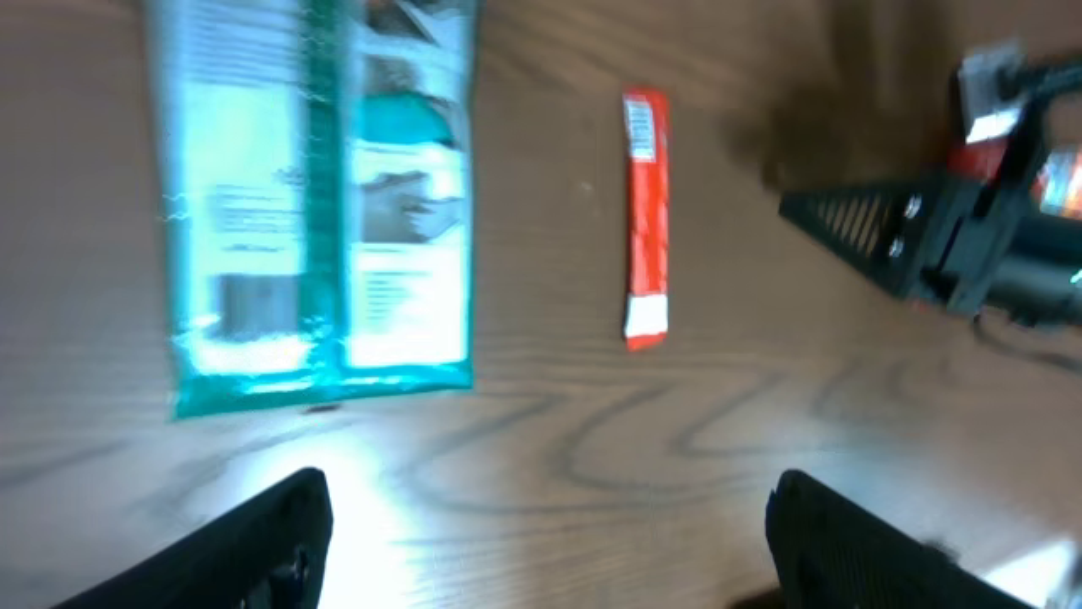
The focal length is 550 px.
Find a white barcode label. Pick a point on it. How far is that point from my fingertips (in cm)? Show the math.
Where the fingertips would meet: pixel (540, 500), depth: about 9.5 cm
White barcode label: pixel (636, 109), depth: about 32.9 cm
Ahead = object depth - fingertip depth = 32.9 - 9.5 = 23.4 cm
Right of the fingertips: about 5.5 cm
Down from the fingertips: about -15.2 cm
Total distance = sqrt(ahead^2 + right^2 + down^2) = sqrt(23.4^2 + 5.5^2 + (-15.2)^2) = 28.4 cm
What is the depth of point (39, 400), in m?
0.23
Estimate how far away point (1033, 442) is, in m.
0.62
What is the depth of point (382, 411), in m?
0.29
